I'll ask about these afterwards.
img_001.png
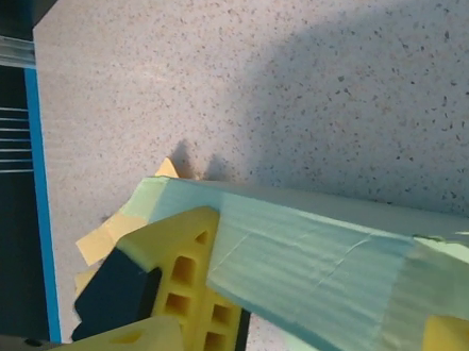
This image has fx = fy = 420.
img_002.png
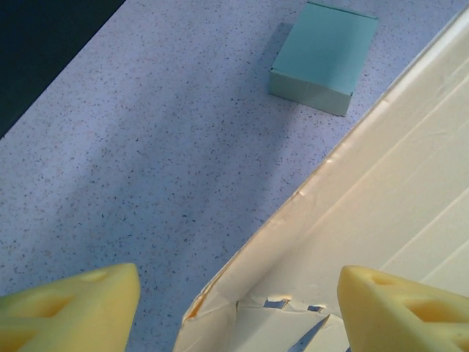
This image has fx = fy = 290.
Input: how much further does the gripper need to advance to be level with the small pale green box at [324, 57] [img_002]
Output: 322 mm
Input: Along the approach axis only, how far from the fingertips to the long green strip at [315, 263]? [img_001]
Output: 34 mm
